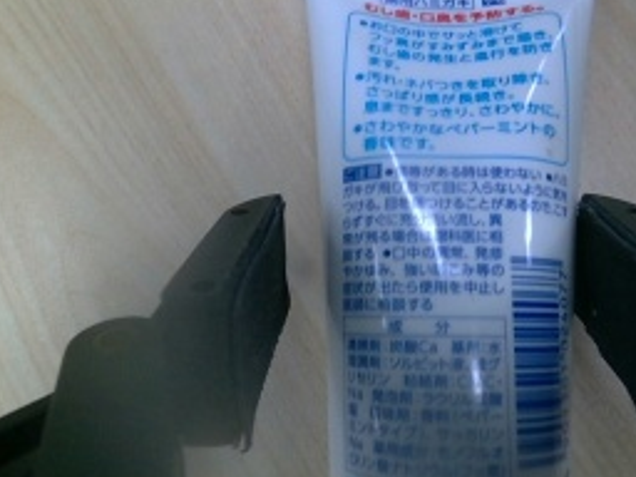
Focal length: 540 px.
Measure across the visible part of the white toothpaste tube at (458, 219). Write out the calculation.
Actual size ≈ 3.8 cm
Edge pixels: (324, 219), (575, 219)
Apparent size = 575 - 324 = 251 px
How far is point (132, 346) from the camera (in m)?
0.064
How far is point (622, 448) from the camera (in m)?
0.117
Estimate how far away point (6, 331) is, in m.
0.123
